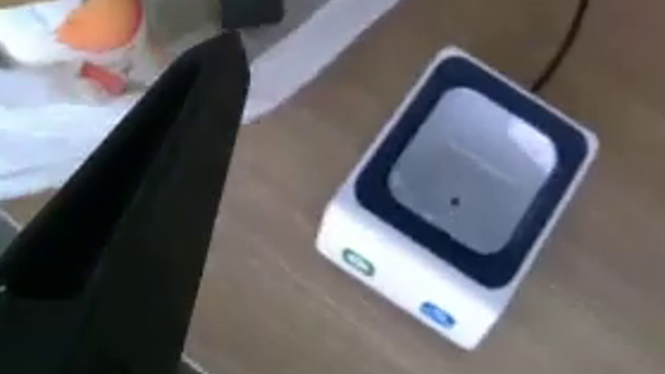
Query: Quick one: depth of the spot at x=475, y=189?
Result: ~0.371 m
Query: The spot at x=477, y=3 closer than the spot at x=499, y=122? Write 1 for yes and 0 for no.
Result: 0
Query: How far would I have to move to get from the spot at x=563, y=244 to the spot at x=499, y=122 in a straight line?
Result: ~0.094 m
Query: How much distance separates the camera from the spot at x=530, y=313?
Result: ~0.417 m
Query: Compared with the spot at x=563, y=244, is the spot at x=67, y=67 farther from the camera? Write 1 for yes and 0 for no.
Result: 0
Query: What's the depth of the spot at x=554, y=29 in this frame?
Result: ~0.479 m
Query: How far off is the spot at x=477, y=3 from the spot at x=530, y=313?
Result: ~0.199 m
